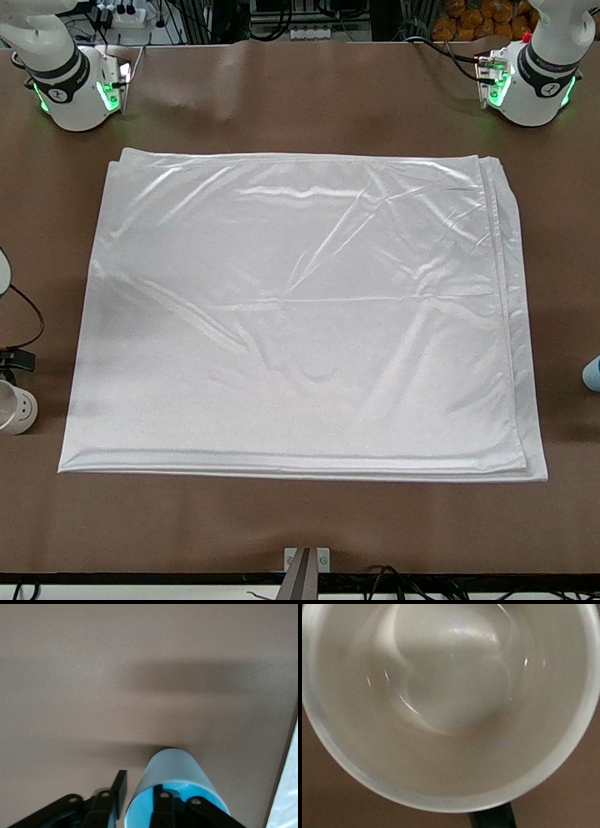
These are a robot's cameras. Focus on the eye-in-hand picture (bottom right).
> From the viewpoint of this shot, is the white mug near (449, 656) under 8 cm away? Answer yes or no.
no
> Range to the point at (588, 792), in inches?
8.1 in
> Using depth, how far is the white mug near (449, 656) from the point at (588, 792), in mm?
105 mm
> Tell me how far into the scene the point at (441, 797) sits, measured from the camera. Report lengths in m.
0.156 m
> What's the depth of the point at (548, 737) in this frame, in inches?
6.2 in
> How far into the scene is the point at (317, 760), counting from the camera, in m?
0.209 m
